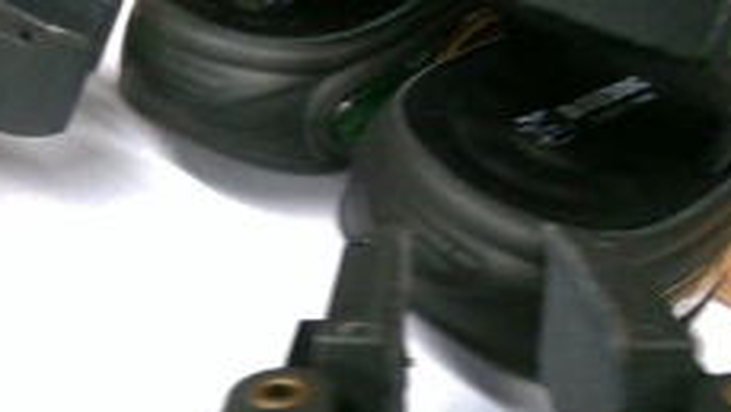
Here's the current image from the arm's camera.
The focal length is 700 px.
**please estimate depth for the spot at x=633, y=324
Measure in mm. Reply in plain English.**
Maybe 69 mm.

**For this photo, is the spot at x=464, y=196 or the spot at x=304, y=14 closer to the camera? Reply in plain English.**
The spot at x=464, y=196, it seems.

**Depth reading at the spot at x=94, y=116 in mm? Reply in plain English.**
I'd say 206 mm.

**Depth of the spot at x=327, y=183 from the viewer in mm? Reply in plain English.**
It's about 185 mm away.

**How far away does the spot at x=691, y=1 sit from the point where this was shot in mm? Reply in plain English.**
I'd estimate 96 mm.

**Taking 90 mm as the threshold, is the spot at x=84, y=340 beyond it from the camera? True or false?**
True.

